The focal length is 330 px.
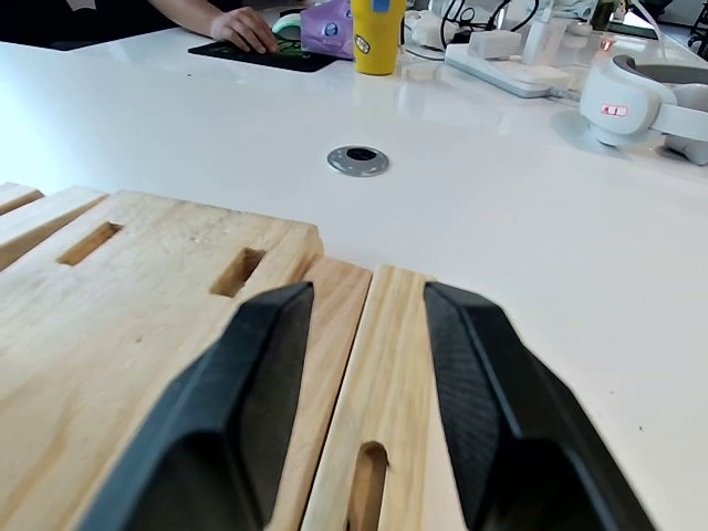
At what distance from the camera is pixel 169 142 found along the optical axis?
1.051ft

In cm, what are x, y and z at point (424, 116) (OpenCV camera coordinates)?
(7.9, -20.0, 40.8)

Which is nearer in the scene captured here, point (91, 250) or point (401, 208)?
point (91, 250)

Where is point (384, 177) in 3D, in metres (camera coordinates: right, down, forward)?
(0.022, -0.091, 0.294)

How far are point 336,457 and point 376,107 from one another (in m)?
0.41

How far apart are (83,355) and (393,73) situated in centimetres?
57.8

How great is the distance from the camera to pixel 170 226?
19.2 centimetres

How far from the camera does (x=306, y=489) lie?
108mm

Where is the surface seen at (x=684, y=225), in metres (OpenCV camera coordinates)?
(0.256, -0.045, 0.262)

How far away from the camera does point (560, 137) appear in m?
0.38

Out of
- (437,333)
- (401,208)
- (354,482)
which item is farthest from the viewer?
(401,208)

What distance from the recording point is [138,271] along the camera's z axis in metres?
0.17

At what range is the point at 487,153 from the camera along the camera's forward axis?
0.34 metres

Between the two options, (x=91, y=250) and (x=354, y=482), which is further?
(x=91, y=250)

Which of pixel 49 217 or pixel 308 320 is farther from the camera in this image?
pixel 49 217

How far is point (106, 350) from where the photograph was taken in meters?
0.14

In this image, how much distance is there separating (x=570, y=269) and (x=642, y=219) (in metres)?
0.11

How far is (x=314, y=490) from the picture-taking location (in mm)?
108

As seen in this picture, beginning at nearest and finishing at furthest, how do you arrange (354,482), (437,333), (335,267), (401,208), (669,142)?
1. (437,333)
2. (354,482)
3. (335,267)
4. (401,208)
5. (669,142)

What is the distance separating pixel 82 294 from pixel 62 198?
9.7 cm

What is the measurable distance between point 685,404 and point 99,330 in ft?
0.87

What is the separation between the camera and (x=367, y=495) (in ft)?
0.36

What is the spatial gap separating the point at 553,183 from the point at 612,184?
56mm
